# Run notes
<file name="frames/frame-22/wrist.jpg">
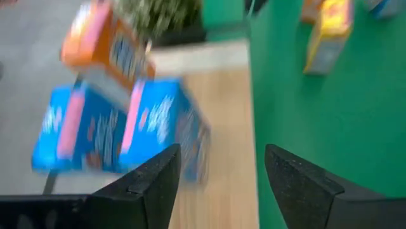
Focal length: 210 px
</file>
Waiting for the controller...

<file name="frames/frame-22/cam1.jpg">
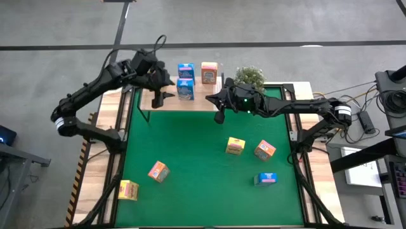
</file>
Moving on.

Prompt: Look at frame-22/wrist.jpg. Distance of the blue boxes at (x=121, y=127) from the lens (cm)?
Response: The z-distance from the camera to the blue boxes at (x=121, y=127) is 22.0 centimeters.

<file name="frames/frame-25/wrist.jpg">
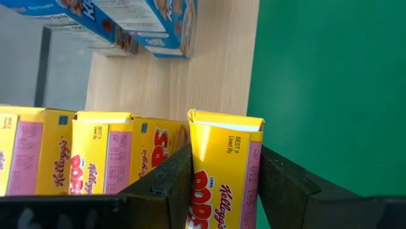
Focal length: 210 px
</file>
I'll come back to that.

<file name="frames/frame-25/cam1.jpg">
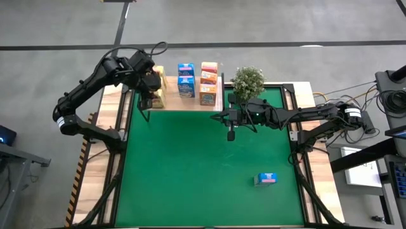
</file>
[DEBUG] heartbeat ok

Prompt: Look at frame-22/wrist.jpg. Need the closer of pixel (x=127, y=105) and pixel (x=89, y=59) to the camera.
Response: Checking pixel (x=127, y=105) against pixel (x=89, y=59), the one with less depth is pixel (x=89, y=59).

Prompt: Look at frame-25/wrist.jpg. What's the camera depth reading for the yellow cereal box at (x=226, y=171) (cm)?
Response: The range from the camera to the yellow cereal box at (x=226, y=171) is 8.6 centimeters.

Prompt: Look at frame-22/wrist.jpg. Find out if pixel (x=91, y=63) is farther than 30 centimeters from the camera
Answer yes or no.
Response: No.

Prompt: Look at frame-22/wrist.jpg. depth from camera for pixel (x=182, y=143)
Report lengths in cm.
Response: Measured from the camera, pixel (x=182, y=143) is 17.1 centimeters away.

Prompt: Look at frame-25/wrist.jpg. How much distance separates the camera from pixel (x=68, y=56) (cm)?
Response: Along the camera's viewing axis, pixel (x=68, y=56) is 142.2 centimeters out.

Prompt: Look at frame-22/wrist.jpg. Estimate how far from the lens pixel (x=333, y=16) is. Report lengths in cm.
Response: Seen from the camera, pixel (x=333, y=16) lies at a depth of 32.8 centimeters.

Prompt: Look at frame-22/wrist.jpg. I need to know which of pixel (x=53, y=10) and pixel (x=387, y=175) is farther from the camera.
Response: Measured from the camera, the farther of pixel (x=53, y=10) and pixel (x=387, y=175) is pixel (x=53, y=10).

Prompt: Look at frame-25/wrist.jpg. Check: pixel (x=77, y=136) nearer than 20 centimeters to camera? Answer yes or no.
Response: Yes.

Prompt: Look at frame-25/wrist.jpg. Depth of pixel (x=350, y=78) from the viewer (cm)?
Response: The range from the camera to pixel (x=350, y=78) is 34.3 centimeters.

